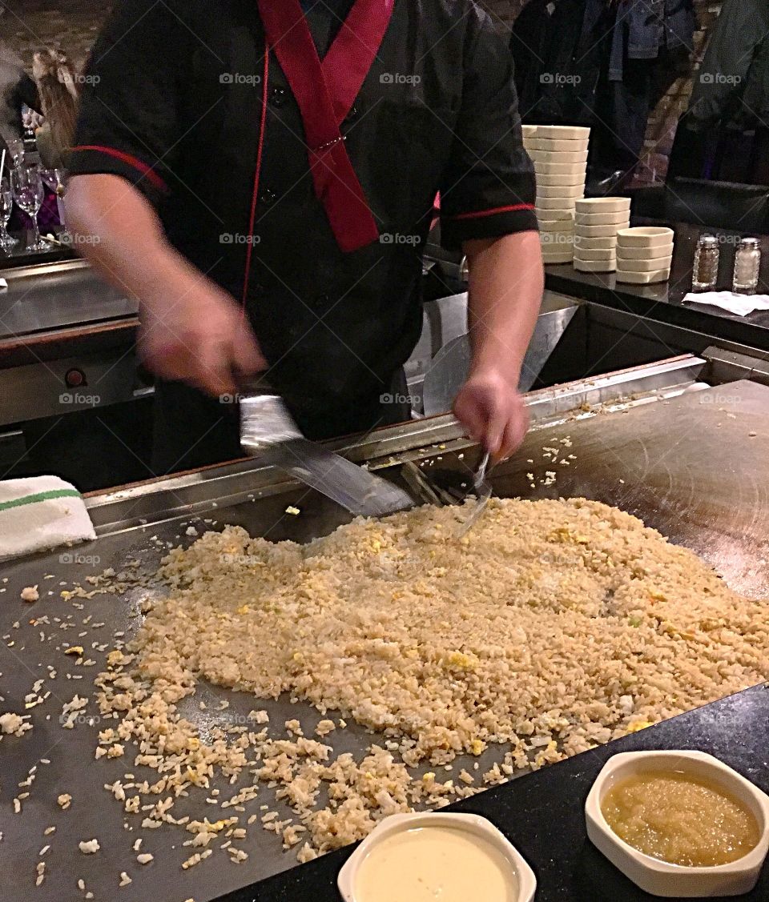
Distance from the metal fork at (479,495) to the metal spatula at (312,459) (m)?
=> The distance is about 0.22 m.
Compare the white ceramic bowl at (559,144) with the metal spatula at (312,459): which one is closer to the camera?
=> The metal spatula, I think.
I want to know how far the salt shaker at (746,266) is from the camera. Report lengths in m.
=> Depth: 2.22 m.
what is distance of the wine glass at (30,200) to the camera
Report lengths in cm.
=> Somewhere near 269 cm.
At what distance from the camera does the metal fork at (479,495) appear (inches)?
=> 66 in.
